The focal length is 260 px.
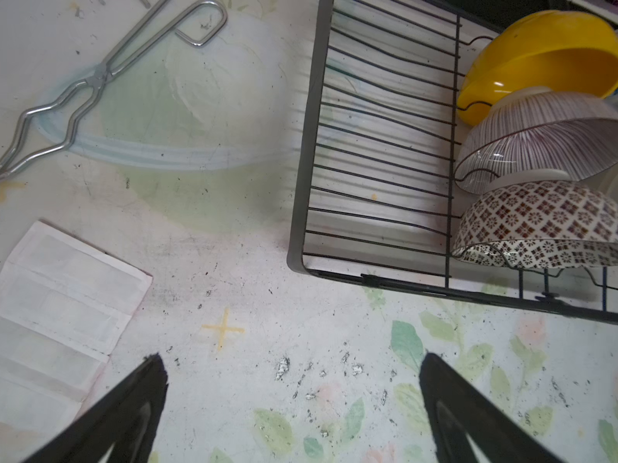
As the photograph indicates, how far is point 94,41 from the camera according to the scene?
0.644 ft

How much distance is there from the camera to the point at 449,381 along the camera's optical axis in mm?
86

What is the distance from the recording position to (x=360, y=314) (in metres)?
0.247

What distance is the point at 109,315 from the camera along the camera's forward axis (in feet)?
0.611

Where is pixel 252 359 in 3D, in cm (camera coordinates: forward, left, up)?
(21.6, 4.8, -9.9)

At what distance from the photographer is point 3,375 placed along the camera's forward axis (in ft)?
0.544

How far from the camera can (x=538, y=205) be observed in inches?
7.51

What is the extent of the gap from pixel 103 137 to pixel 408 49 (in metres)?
0.305

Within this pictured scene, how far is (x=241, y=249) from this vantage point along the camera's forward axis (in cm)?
21.9

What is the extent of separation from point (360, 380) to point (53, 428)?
0.232 metres

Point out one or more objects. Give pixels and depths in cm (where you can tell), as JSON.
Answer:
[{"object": "pink-striped bowl", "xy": [542, 136]}, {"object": "folded white packet", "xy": [41, 320], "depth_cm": 17.4}]

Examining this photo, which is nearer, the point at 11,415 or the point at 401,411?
the point at 11,415

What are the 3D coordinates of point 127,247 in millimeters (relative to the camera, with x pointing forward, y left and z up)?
(194, 140, -11)

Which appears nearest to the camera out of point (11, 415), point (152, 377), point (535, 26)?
point (152, 377)

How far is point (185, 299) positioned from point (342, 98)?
22.4 centimetres

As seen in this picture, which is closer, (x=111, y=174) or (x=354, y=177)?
(x=111, y=174)

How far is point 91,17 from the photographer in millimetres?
197

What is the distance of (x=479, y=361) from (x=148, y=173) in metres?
0.357
